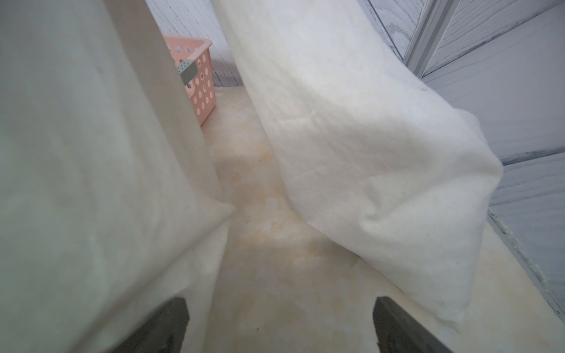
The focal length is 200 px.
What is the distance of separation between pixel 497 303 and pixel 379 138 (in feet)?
0.558

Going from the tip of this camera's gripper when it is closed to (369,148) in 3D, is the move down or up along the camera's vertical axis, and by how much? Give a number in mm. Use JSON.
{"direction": "up", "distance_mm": 70}

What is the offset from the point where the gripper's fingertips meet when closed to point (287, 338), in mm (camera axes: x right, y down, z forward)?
(5, 47, 43)

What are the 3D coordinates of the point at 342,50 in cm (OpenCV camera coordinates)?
(2.9, -6.0, 9.2)

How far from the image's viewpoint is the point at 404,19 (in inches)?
12.84

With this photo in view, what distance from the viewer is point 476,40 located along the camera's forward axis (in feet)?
0.922

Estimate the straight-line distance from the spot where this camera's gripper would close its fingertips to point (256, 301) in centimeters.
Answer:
6.6

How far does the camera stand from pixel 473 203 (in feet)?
0.328

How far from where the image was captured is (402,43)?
35.0 cm

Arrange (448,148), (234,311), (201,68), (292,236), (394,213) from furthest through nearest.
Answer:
1. (201,68)
2. (292,236)
3. (234,311)
4. (394,213)
5. (448,148)

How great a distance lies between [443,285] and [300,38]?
0.157 meters

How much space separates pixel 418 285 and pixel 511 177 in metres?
0.234

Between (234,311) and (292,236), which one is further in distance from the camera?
(292,236)

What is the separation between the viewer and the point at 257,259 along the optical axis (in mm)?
169

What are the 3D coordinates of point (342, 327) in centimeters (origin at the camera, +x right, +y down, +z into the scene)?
(4.5, 9.3, 14.2)

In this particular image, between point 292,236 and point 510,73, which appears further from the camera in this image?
point 510,73

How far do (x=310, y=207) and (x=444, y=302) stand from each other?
0.107m

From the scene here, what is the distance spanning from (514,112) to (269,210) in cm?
33.1

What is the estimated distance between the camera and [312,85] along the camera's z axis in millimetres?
93

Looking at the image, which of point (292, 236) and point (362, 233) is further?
point (292, 236)

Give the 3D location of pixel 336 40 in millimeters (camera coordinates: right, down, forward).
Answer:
(26, -64, 92)

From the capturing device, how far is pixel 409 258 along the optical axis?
0.123 metres

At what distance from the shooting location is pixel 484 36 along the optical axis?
0.890ft

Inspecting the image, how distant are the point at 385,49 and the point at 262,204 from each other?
0.149m

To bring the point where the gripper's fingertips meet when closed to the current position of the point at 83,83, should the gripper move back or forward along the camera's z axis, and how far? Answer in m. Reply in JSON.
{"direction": "back", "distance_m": 0.039}

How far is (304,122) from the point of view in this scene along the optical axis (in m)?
0.106

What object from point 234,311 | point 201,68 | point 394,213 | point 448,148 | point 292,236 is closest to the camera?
point 448,148
